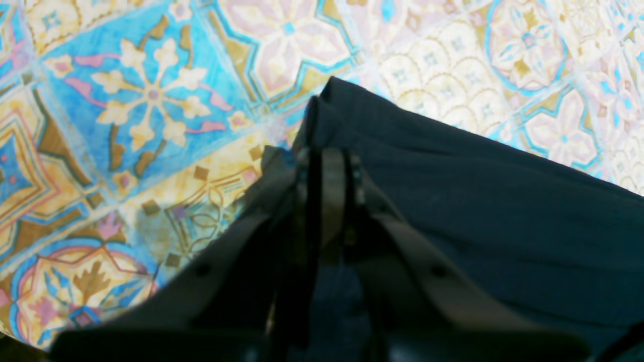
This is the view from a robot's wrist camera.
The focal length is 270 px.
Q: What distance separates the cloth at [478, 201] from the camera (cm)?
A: 19.5
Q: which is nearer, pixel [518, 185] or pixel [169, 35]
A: pixel [169, 35]
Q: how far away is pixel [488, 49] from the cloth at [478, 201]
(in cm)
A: 11.9
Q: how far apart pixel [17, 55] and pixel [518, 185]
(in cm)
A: 32.0
